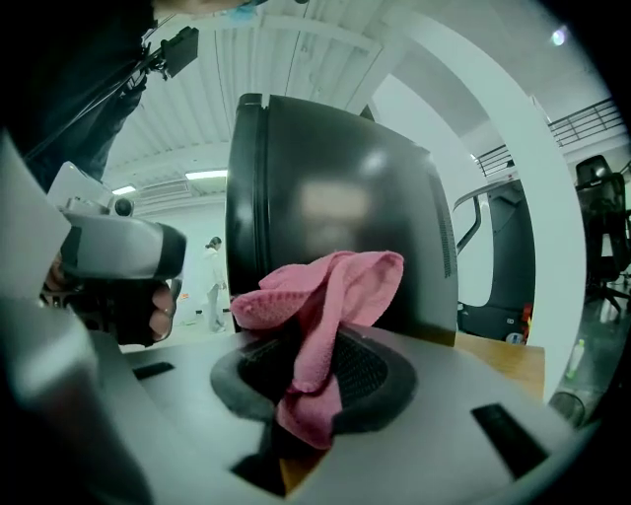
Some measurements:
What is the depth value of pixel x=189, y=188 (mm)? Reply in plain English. Pixel x=189, y=188 is at a depth of 2476 mm.
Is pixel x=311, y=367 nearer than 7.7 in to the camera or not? yes
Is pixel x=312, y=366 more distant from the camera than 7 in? no
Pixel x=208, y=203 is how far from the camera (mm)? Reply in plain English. The camera sees pixel x=208, y=203 at a depth of 3123 mm.
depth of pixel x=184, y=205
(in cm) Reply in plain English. The estimated depth of pixel x=184, y=205 from the camera is 271.8 cm.
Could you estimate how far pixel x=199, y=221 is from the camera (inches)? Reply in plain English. The range from the camera to pixel x=199, y=221 is 119.8 in.
